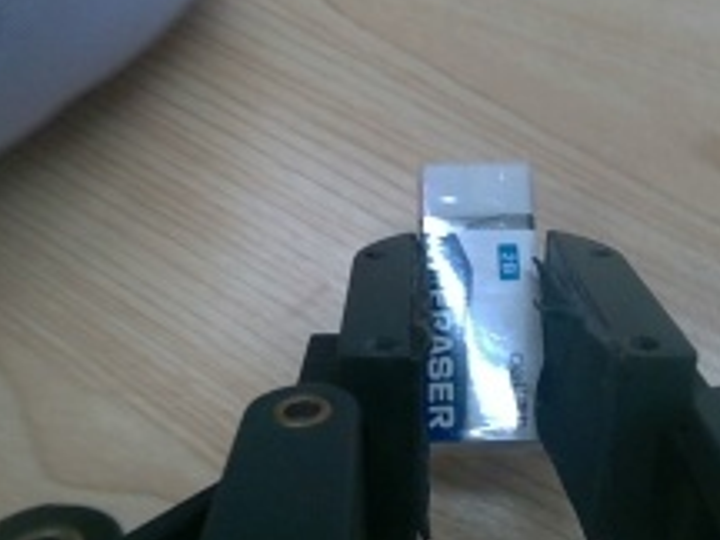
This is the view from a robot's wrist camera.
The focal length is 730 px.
closer to camera: the spot at (25, 55) or the spot at (261, 75)?
spot at (25, 55)
How far does the spot at (271, 61) sit from the spot at (38, 361)? Answer in cm.
7.3
Depth reading at the spot at (468, 338)? Answer in cm.
9.2
How far does the spot at (58, 368) lie from the point of view of this shot? Answer in cm.
13.3
what is distance of the spot at (271, 61) to the camera
Answer in cm.
15.2
How far does the camera sit from the spot at (38, 361)? Answer in cm.
13.4
What's the camera depth reading for the spot at (678, 311)? Answer in cm.
12.0
